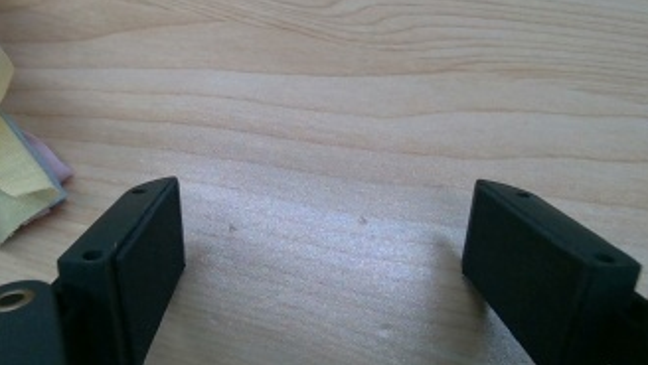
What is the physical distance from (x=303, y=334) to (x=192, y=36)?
0.329 feet

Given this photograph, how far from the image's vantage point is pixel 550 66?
0.14 m

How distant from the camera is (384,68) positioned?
0.449 feet

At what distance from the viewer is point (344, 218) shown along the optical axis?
0.11 metres

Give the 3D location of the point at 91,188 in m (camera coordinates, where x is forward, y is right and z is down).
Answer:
(0.109, -0.061, 0.002)

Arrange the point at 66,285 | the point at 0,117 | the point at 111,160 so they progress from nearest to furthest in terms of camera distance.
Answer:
the point at 66,285, the point at 0,117, the point at 111,160

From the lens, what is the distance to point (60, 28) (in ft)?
0.45

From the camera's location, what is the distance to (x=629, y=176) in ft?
0.40

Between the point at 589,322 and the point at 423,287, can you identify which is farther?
the point at 423,287

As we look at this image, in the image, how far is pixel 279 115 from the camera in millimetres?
125

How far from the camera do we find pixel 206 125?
0.398ft

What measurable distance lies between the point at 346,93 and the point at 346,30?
0.03 meters

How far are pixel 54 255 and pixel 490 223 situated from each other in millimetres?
99

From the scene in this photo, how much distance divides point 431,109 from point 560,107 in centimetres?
3.9

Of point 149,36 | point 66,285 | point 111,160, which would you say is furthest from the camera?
point 149,36

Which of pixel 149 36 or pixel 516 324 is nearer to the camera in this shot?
pixel 516 324

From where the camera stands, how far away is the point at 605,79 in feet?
0.46

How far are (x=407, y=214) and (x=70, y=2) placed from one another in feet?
0.44

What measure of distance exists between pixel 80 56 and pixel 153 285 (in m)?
0.10

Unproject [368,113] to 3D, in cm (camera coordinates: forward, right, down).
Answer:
(12.7, 1.3, -2.0)

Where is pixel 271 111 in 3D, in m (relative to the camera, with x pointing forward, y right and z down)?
(0.125, -0.015, -0.021)

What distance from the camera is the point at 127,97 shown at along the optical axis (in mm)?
124
